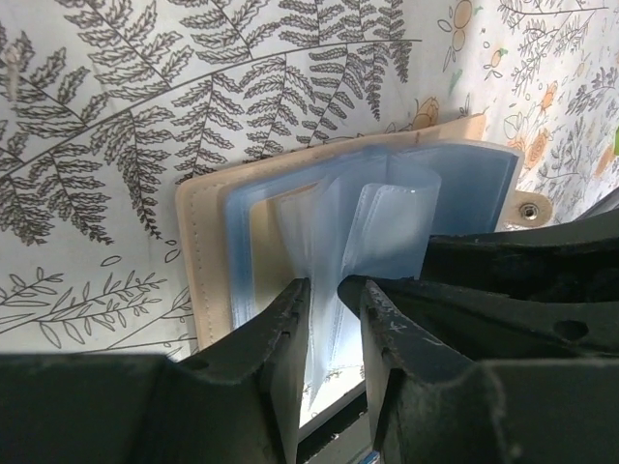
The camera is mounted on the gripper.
> Would you say pixel 108,64 lies more than 42 mm from where the camera is?
Yep.
> In the actual world, pixel 192,151 is how far from pixel 253,128 (mm)? Roughly is fine.
20 mm.
> Which would the camera see as farther away: pixel 547,18 or pixel 192,151?
Pixel 547,18.
> Pixel 109,147 or pixel 0,37: which one is farther away from the camera?
Pixel 109,147.
> how far away is pixel 253,128 from the camera in this shot
I need it in mm. Roughly is fine.
125 mm.
